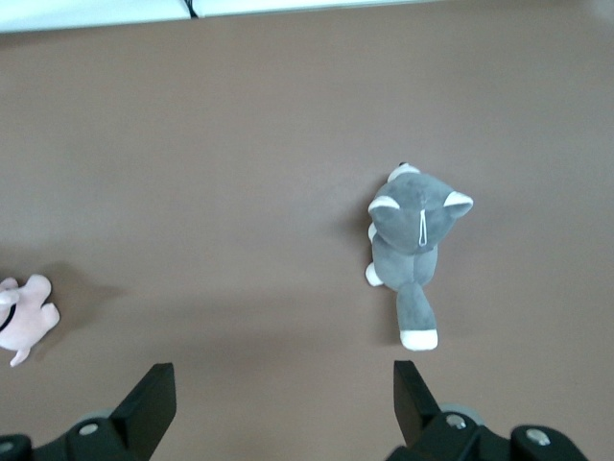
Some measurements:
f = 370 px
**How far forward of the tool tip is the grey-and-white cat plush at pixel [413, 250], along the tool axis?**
359 mm

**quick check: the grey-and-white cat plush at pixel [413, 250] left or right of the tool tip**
right

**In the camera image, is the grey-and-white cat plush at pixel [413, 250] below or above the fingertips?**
above

